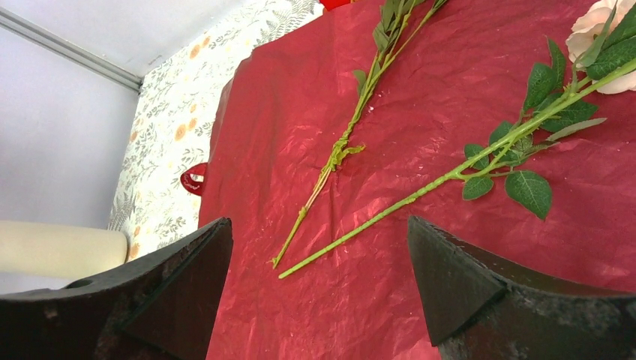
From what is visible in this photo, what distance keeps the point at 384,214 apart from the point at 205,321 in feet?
0.752

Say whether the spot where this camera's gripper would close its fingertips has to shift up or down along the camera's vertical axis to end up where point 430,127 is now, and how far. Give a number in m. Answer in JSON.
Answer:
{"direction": "up", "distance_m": 0.073}

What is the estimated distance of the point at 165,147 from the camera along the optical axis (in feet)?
2.172

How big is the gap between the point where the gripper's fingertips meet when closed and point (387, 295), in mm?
181

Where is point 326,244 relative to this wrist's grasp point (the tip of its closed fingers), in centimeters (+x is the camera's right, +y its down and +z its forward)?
(0.7, 4.7, 20.4)

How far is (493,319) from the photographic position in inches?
2.92

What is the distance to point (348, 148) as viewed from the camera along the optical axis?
36.1 centimetres

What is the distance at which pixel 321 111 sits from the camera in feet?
1.339

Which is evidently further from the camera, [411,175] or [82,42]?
[82,42]

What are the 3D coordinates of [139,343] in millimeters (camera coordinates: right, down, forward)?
(-42, 37, 74)

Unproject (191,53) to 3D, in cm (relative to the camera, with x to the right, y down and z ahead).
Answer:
(-28.8, -29.0, 71.8)

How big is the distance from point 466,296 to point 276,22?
1.842ft

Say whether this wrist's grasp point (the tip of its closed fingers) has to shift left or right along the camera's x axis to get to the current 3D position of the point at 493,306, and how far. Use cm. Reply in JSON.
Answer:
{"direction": "right", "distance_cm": 4.1}

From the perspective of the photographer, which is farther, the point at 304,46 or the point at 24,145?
the point at 24,145

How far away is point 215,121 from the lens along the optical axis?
0.562 m

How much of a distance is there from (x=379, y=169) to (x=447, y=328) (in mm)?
244

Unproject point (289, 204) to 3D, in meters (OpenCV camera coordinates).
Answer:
(-0.038, 0.025, 0.400)

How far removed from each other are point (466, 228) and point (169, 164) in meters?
0.553

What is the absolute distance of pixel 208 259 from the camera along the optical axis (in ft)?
0.381

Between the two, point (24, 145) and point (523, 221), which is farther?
point (24, 145)

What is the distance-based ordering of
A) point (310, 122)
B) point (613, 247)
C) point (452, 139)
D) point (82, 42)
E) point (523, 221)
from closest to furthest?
point (613, 247)
point (523, 221)
point (452, 139)
point (310, 122)
point (82, 42)

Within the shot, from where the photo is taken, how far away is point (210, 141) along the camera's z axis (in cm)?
55.2

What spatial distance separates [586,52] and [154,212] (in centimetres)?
65.0

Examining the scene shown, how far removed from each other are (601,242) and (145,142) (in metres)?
0.788

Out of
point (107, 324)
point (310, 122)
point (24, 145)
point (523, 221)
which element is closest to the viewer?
point (107, 324)

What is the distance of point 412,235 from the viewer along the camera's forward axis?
14.3 cm

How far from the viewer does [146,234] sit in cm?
60.5
